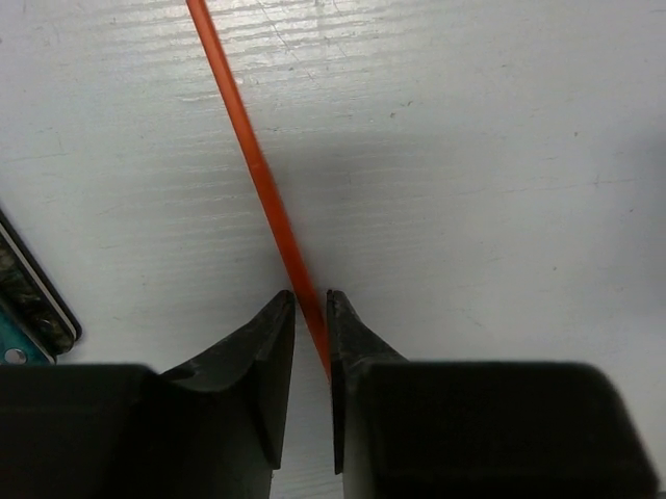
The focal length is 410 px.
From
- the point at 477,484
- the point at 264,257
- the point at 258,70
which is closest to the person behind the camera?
the point at 477,484

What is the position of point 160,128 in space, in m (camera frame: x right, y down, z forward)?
(-0.051, -0.039, 0.127)

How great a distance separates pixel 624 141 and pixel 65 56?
18.3cm

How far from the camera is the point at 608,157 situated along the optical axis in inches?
5.60

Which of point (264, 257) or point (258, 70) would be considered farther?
point (264, 257)

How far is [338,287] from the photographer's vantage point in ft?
0.495

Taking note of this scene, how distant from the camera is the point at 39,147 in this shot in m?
0.125

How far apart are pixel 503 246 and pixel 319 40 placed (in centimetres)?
9.6

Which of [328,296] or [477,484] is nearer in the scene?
[477,484]

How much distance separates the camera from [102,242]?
0.137 meters

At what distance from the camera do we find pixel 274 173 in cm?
13.5

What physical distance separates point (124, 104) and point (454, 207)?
0.369ft

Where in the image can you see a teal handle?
(10,338)

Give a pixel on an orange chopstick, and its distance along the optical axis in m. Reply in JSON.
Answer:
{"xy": [255, 167], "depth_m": 0.133}

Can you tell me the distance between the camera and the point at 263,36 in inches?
4.75

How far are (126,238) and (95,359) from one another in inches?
2.00

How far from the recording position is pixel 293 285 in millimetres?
148

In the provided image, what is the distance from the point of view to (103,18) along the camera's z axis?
11.5cm

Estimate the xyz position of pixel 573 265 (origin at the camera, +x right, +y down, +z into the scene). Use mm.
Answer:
(96, 5, 156)
